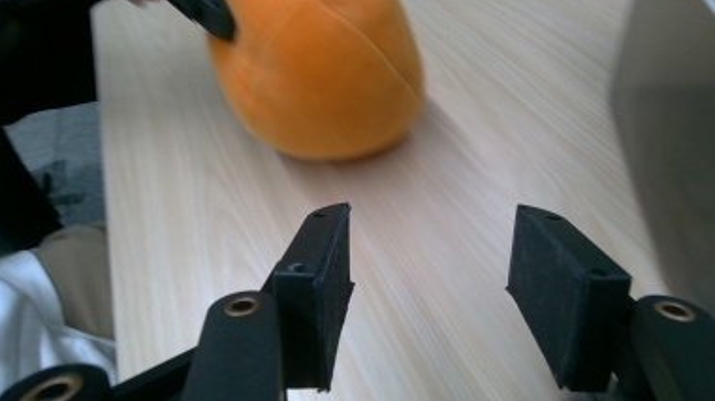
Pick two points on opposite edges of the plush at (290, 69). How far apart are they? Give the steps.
Real size ≈ 10.9 cm
Edge pixels: (215, 69), (420, 69)
Size in pixels = 420 − 215 = 205 px
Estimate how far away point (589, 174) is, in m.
0.249
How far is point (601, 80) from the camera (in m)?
0.304
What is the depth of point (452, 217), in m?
0.239
